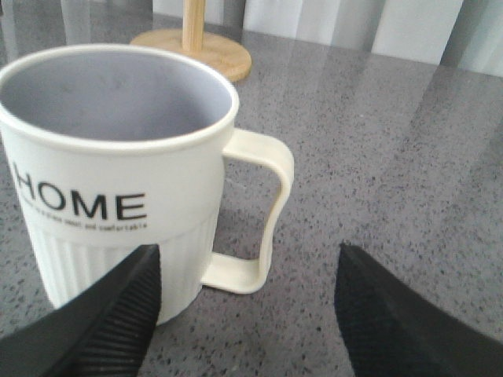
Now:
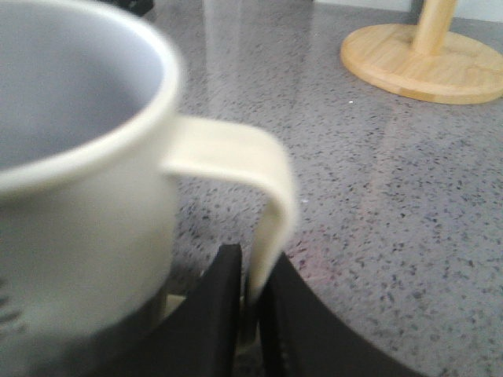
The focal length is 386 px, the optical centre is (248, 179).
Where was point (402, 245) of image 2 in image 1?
hidden
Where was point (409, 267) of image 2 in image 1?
hidden
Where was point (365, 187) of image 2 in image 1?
hidden
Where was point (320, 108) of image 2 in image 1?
hidden
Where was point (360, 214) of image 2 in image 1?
hidden
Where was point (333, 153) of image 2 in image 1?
hidden
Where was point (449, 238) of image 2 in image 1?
hidden
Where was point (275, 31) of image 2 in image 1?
[91, 31]
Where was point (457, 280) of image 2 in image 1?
hidden
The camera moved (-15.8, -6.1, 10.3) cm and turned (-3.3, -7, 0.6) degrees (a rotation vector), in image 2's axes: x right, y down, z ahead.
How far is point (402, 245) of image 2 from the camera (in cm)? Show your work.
Match in image 1: hidden, so can't triangulate
Depth by eye ≈ 17.3 cm
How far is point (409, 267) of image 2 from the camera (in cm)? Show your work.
Match in image 1: hidden, so can't triangulate
Depth by eye ≈ 16.4 cm
